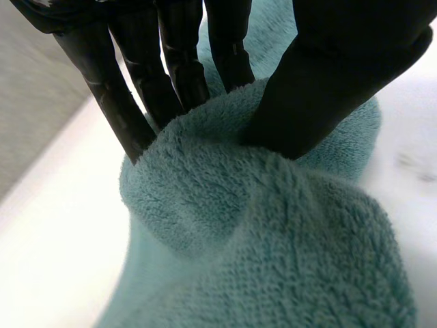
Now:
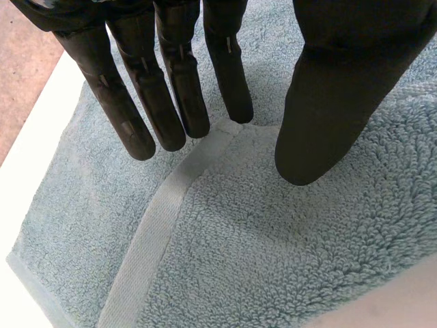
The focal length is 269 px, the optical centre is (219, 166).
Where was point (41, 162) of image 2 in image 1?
[18, 226]
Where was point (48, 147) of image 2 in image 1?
[28, 213]
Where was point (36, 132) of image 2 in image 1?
[26, 192]
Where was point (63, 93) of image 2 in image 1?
[56, 163]
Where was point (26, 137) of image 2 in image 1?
[18, 192]
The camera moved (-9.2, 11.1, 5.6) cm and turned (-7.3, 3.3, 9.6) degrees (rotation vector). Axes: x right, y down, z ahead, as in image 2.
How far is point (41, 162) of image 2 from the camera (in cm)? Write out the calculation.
In image 1: (18, 226)
Lens distortion: small
With the camera's turn undone = (18, 226) rotated by (7.3, -3.3, -9.6) degrees = (9, 227)
Parallax in y = 227 - 162 = 65 px
Pixels from centre = 227 - 166 = 61 px
Depth = (focal length * move down - pixels from centre * move ahead) / parallax = (269 * 11.1 - 61 * 5.6) / 65 = (2985.9 - 341.6) / 65 = 2644.3 / 65 = 40.7 cm
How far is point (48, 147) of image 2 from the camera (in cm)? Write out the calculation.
In image 1: (28, 213)
Lens distortion: small
With the camera's turn undone = (28, 213) rotated by (7.3, -3.3, -9.6) degrees = (16, 213)
Parallax in y = 213 - 147 = 66 px
Pixels from centre = 213 - 166 = 47 px
Depth = (focal length * move down - pixels from centre * move ahead) / parallax = (269 * 11.1 - 47 * 5.6) / 66 = (2985.9 - 263.2) / 66 = 2722.7 / 66 = 41.3 cm
